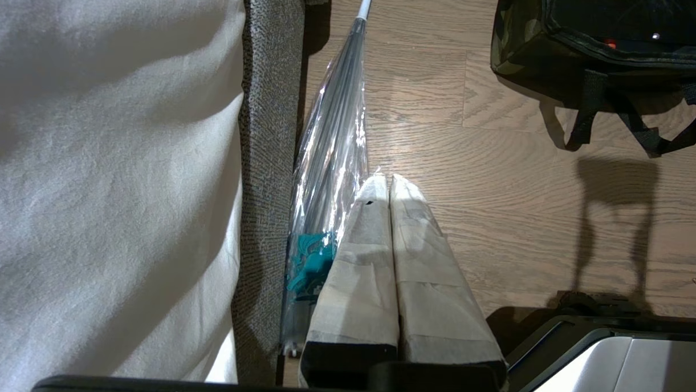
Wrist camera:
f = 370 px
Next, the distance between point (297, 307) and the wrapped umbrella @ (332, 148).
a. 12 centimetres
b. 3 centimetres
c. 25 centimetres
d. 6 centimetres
c
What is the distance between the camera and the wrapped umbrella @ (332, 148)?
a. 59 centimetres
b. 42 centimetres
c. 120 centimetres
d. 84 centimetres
a
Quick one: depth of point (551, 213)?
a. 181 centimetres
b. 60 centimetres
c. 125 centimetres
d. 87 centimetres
b
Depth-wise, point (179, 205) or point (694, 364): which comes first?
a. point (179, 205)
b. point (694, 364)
a
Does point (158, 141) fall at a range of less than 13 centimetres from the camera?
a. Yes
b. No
b
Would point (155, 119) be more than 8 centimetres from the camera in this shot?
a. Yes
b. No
a
